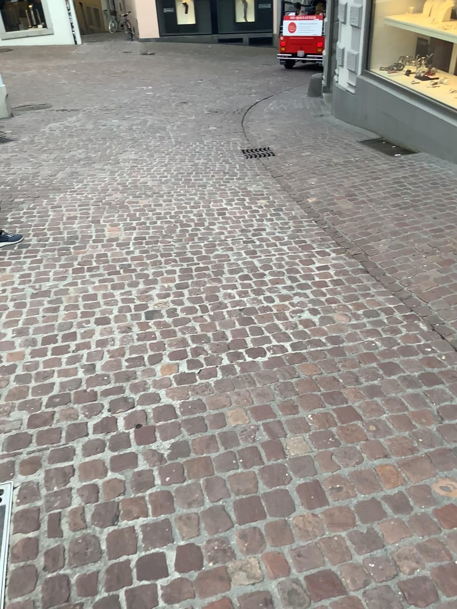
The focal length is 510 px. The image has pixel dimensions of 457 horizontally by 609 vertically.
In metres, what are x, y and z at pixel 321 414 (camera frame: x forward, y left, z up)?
(2.14, -0.40, -0.49)

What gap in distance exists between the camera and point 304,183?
197 inches

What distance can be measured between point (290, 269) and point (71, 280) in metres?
1.45

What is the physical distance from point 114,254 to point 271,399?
6.28ft

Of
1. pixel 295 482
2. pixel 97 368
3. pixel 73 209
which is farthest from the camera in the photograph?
pixel 73 209

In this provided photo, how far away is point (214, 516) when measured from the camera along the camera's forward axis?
171 centimetres

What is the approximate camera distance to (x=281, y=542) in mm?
1616

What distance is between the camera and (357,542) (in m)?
1.61

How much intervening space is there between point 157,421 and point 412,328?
1.44 meters

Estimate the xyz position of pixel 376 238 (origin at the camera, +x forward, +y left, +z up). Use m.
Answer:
(3.77, -1.11, 0.45)

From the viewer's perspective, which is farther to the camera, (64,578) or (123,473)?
(123,473)

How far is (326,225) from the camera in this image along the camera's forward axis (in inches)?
159

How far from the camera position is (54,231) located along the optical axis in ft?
13.4

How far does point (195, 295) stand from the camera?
3100 millimetres

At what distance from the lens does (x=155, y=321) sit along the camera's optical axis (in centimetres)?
284

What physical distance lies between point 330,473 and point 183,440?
588 mm

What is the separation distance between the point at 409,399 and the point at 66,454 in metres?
1.44

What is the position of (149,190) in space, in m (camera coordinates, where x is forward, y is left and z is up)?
(4.92, 0.75, 1.05)

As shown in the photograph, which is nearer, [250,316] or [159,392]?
[159,392]

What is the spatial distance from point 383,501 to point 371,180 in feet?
12.4

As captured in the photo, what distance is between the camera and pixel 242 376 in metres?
2.39

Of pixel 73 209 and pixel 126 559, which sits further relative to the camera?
pixel 73 209

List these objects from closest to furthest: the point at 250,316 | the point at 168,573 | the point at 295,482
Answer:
the point at 168,573 < the point at 295,482 < the point at 250,316
